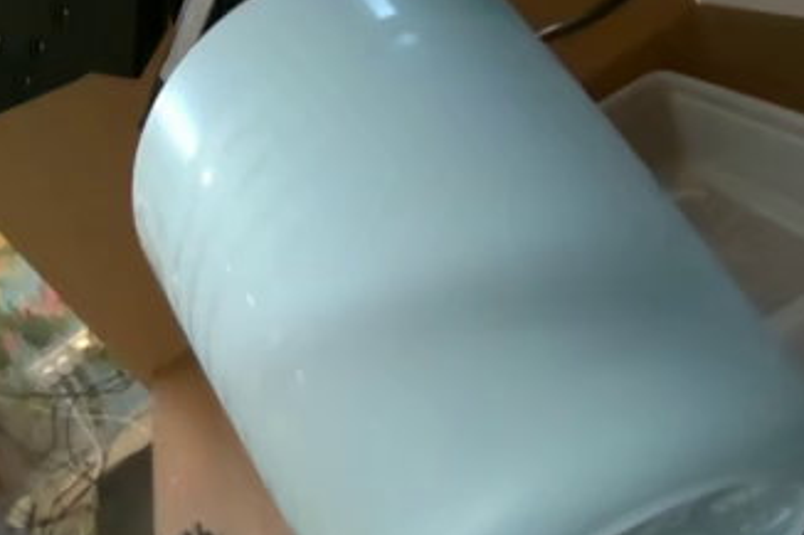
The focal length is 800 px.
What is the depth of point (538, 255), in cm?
8.6
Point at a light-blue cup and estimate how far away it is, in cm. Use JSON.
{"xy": [533, 422], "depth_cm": 7.5}
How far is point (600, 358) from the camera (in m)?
0.079
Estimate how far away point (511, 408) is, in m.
0.077
